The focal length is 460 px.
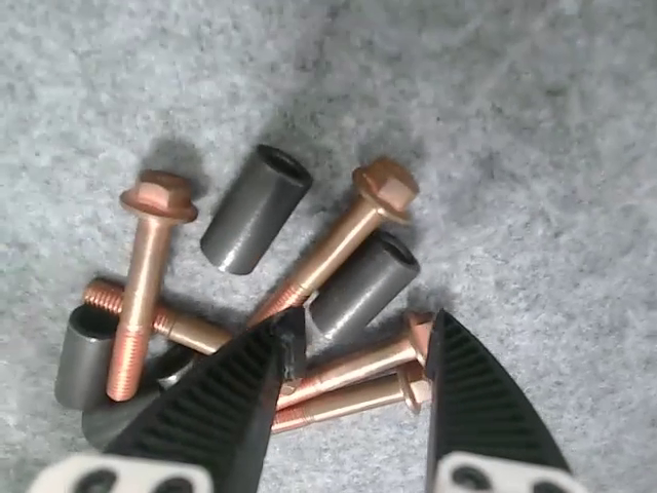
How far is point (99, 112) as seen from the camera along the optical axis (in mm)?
126

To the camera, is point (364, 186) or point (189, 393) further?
point (364, 186)

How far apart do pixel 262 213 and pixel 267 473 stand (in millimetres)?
129

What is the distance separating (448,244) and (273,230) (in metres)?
0.056

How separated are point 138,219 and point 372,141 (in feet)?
0.244

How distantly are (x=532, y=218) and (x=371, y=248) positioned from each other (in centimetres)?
5.2

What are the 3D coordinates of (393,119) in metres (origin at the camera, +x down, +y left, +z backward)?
(-0.035, -0.015, -0.129)

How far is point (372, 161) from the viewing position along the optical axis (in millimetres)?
133

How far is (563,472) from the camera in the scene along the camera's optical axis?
0.248ft

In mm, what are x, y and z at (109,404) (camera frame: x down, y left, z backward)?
(54, 79, -160)

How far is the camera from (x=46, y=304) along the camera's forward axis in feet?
0.508

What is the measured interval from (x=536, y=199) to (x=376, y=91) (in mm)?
59

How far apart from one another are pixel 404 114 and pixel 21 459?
0.205m

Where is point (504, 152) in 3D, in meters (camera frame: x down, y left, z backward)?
(-0.027, -0.048, -0.134)

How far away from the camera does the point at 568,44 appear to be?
121mm

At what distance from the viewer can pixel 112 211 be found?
0.140m

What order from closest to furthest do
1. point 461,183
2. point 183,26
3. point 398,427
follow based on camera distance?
point 183,26
point 461,183
point 398,427

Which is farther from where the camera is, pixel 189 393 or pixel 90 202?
pixel 90 202

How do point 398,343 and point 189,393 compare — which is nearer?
point 189,393

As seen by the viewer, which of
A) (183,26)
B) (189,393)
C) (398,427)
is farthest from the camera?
(398,427)

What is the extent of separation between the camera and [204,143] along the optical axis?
131mm

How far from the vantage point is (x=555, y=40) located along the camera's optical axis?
0.120 m

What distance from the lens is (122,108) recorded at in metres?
0.126
